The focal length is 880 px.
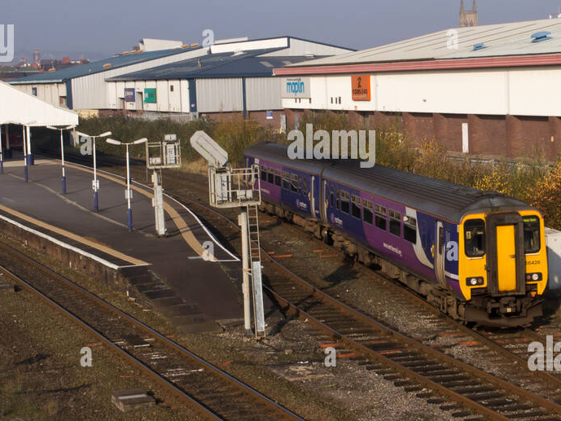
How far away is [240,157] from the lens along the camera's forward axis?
48.2m

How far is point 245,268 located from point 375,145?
19.3 meters

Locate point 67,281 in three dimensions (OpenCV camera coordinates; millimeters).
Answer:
(-5730, 1907, 24330)

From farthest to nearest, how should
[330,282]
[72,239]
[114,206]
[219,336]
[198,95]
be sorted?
[198,95], [114,206], [72,239], [330,282], [219,336]

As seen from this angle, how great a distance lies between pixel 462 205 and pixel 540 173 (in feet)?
29.6

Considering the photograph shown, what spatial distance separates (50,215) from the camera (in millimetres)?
33858

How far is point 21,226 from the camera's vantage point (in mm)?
30779

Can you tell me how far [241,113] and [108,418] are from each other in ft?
203

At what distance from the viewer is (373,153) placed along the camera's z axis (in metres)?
36.5

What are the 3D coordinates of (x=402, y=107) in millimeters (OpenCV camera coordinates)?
(7831, -6630, 56124)

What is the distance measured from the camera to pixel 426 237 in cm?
1933

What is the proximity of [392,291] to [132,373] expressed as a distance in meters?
8.25

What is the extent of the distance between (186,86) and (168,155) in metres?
44.0

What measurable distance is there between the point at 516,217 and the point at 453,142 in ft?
115

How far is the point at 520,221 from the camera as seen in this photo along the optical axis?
1789 centimetres

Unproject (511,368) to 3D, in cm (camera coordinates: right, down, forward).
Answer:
(434, 297, 1645)

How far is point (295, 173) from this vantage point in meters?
29.7

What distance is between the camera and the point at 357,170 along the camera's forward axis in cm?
2575

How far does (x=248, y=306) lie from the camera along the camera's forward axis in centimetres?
1916

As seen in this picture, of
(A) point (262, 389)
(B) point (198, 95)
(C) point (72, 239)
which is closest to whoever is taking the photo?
(A) point (262, 389)

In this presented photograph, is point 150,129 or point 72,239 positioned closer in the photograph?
point 72,239
